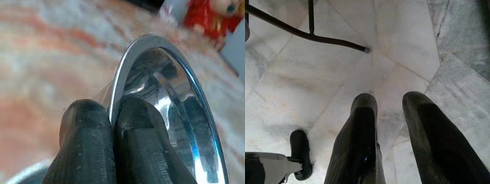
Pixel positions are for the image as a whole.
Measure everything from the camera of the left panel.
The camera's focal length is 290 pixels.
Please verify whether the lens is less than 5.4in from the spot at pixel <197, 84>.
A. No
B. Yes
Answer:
A
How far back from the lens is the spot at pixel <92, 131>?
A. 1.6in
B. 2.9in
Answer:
B
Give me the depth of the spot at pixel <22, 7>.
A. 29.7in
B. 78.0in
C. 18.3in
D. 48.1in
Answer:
C
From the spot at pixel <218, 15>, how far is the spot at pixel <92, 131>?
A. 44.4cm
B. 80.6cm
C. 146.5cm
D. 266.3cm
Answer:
C
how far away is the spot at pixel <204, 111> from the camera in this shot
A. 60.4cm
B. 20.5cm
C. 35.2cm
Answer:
B
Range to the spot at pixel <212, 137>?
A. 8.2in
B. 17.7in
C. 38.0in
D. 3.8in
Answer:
A
